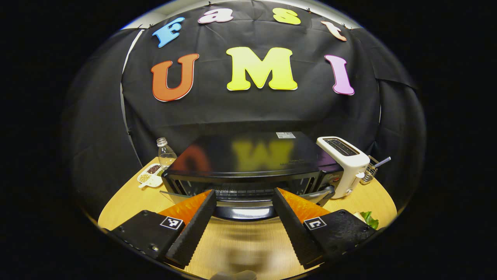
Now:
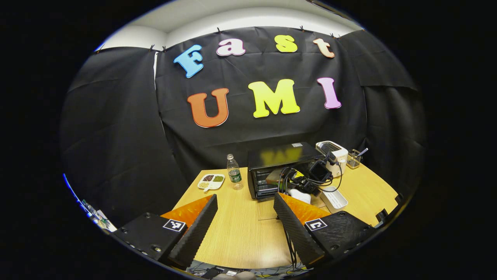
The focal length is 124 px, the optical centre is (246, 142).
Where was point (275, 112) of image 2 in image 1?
[259, 85]
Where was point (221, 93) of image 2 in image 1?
[189, 59]
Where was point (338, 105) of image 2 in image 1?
[351, 91]
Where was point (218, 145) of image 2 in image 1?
[176, 126]
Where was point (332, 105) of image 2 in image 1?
[343, 90]
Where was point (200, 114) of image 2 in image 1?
[160, 85]
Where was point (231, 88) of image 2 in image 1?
[203, 53]
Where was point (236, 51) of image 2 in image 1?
[221, 18]
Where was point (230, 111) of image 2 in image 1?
[196, 80]
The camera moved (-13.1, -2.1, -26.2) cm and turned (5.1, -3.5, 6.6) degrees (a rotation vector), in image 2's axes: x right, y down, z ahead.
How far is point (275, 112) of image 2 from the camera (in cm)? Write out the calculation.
Same point in image 1: (259, 85)
Lens distortion: too large to triangulate
Depth by eye ~ 78.2 cm
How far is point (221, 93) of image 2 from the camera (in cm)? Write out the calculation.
Same point in image 1: (189, 59)
Lens distortion: too large to triangulate
Depth by eye ~ 74.2 cm
